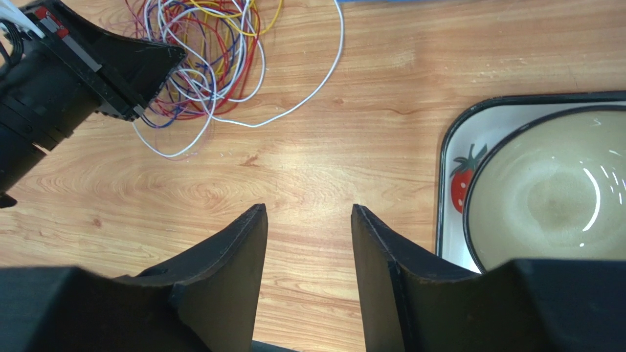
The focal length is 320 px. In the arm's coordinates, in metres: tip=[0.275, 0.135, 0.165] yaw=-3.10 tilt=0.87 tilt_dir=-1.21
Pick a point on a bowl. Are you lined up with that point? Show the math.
Bowl: pixel (551, 191)
Spot straight below the gripper: (367, 181)
Offset right in the image ≈ 0.138 m
Offset up in the image ≈ -0.003 m
Image right, in the arm's axes = (cos(yaw), sin(yaw)) = (cos(-3.10), sin(-3.10)) = (-0.999, -0.042)
Image up, in the arm's axes = (-sin(yaw), cos(yaw)) = (0.042, -0.999)
Move = offset right · image right + offset up · image up = 0.138 · (-0.999, -0.042) + (-0.003) · (0.042, -0.999) = (-0.138, -0.003) m
Goal = tip + move = (0.275, 0.135) + (-0.138, -0.003) = (0.137, 0.132) m
Length of the move = √((-0.138)² + (-0.003)²) = 0.138 m
Lined up (within 0.02 m)? 0.138 ≥ 0.02, so no
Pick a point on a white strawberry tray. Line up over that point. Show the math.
White strawberry tray: pixel (452, 146)
Spot straight below the gripper: (367, 181)
Offset right in the image ≈ 0.070 m
Offset up in the image ≈ 0.031 m
Image right, in the arm's axes = (cos(yaw), sin(yaw)) = (cos(-3.10), sin(-3.10)) = (-0.999, -0.042)
Image up, in the arm's axes = (-sin(yaw), cos(yaw)) = (0.042, -0.999)
Move = offset right · image right + offset up · image up = 0.070 · (-0.999, -0.042) + 0.031 · (0.042, -0.999) = (-0.069, -0.034) m
Goal = tip + move = (0.275, 0.135) + (-0.069, -0.034) = (0.206, 0.101) m
Length of the move = √((-0.069)² + (-0.034)²) = 0.077 m
Lined up before moving (within 0.02 m)? 0.077 ≥ 0.02, so no
